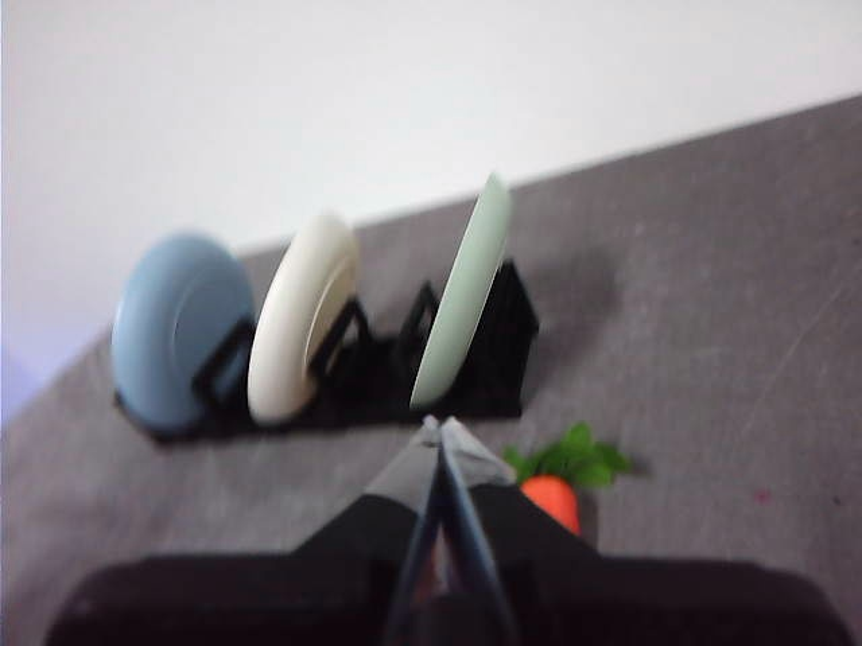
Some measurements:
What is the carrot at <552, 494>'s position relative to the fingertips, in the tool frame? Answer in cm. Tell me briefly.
Looks like 6.7 centimeters right, 15.8 centimeters down and 18.8 centimeters forward.
